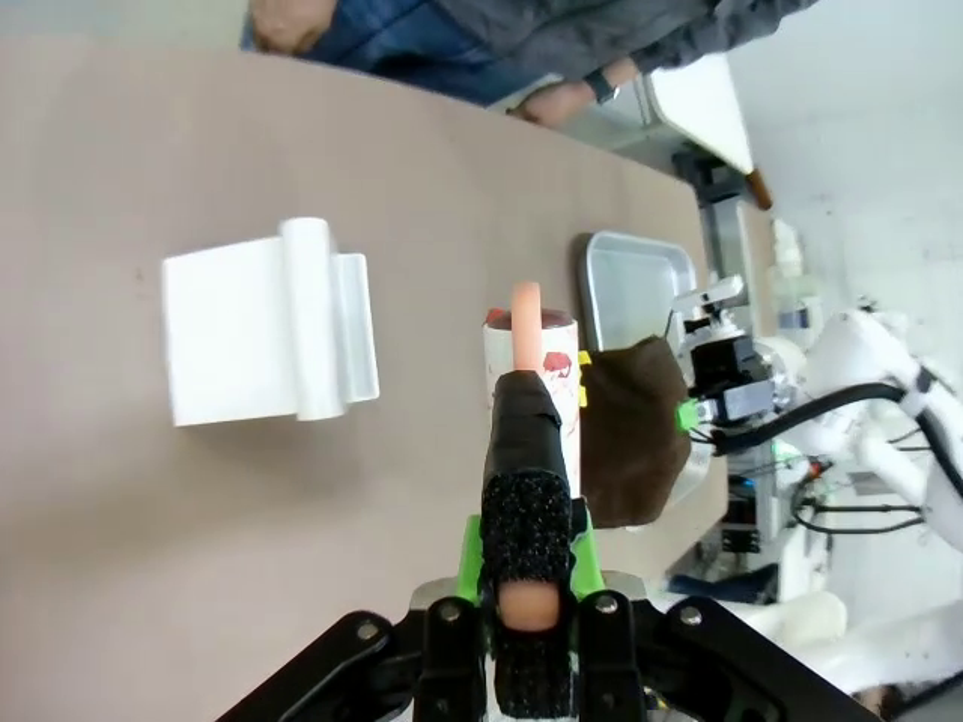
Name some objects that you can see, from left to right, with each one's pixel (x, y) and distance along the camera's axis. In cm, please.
white paper towel roll: [309, 268], 27.5 cm
black wristwatch: [601, 86], 60.6 cm
gray metal tray: [631, 285], 69.1 cm
brown cloth: [634, 453], 43.9 cm

